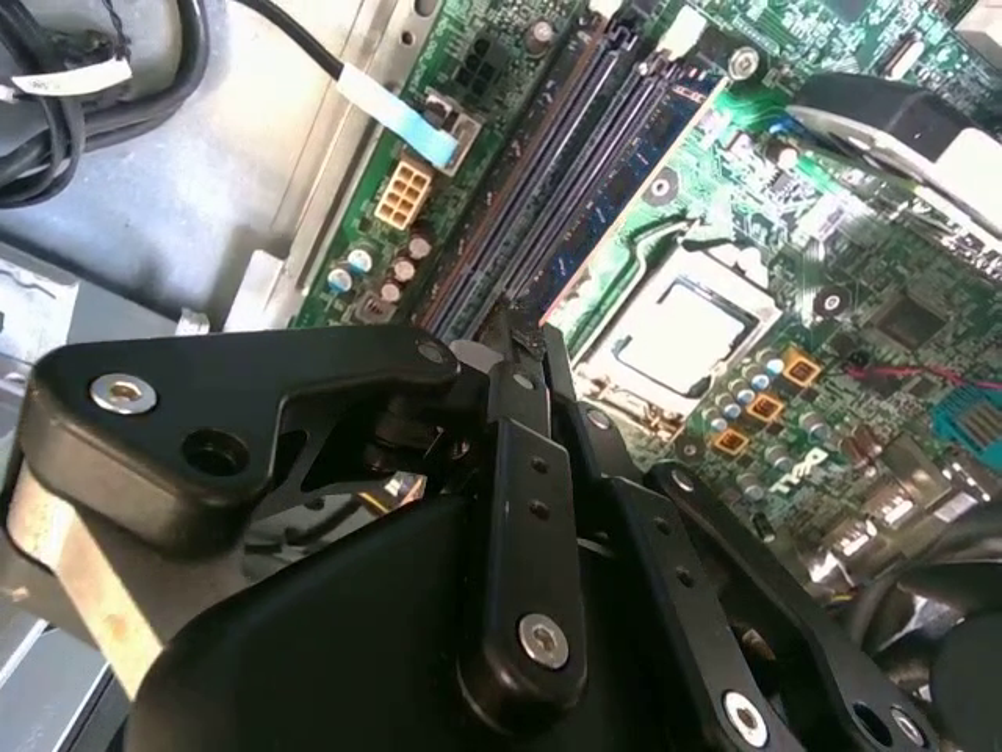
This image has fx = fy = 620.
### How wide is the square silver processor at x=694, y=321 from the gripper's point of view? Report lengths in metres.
0.06 metres wide.

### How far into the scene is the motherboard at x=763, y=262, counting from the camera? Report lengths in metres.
Depth: 0.20 metres.

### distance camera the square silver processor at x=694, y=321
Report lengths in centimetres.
Roughly 21 centimetres from the viewpoint.

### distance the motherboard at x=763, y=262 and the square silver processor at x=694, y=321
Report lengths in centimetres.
~3 centimetres

